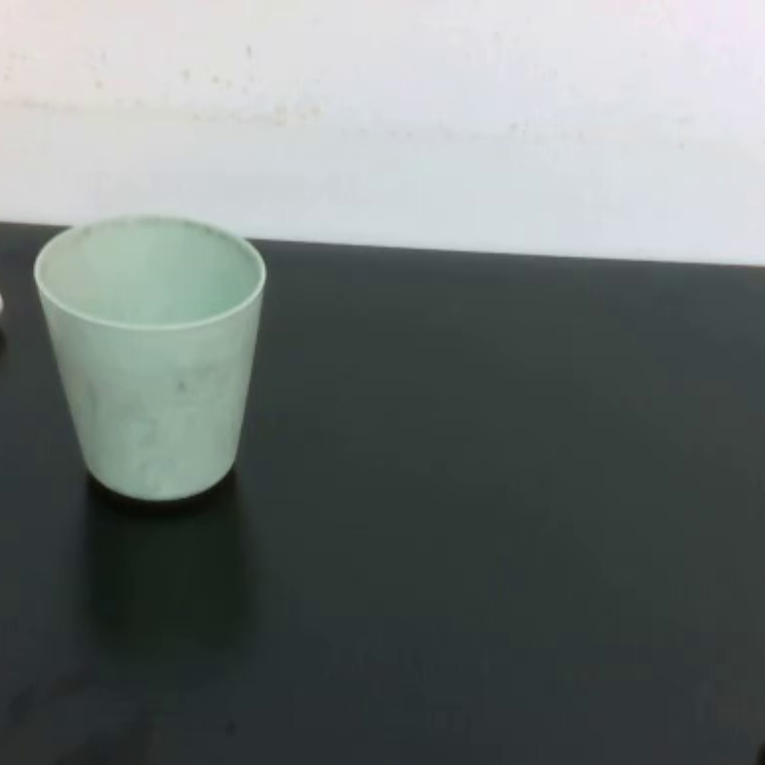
Can I get the width of the green cup? A rough figure will do. 8cm
The green cup: how long? A rough figure will do. 12cm
